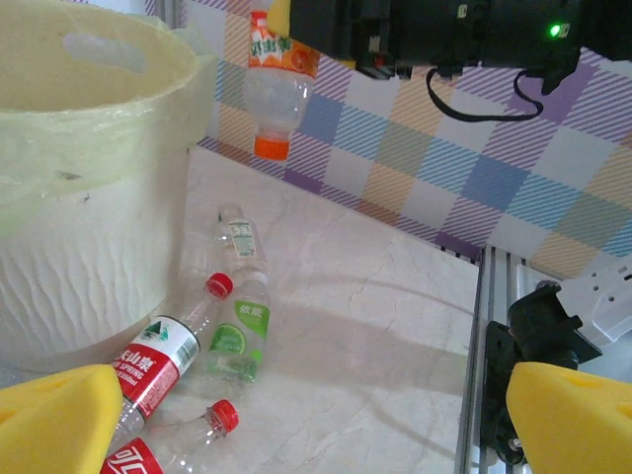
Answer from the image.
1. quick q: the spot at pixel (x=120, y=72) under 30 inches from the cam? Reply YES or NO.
YES
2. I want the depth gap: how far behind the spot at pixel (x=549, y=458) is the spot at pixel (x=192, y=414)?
12.7 inches
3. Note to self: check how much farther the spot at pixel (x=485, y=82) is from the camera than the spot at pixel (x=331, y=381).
6.1 inches
